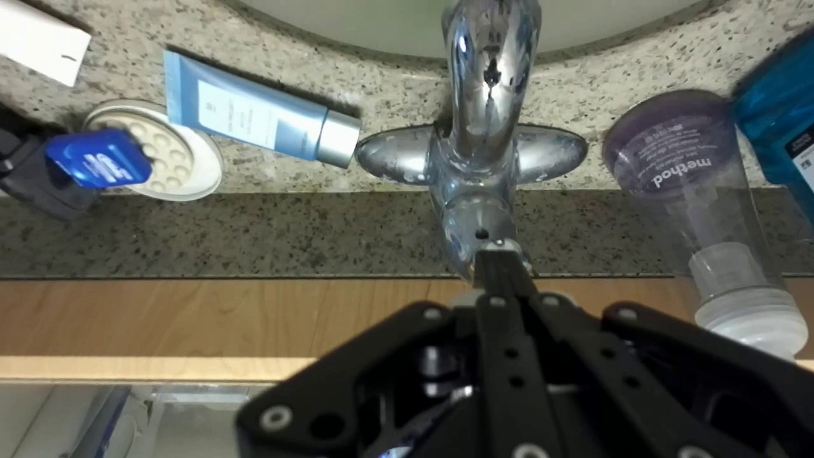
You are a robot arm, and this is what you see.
In a copy of this image mirrored left-to-right, is the blue tube to the left or right of the chrome tap?
right
If a sheet were pulled sideways across the picture so it covered the soap bottle @ x=689, y=185 before the chrome tap, which side would it come from, left or right?
right
Is the blue tube's pixel x-coordinate less than half the image width?
yes
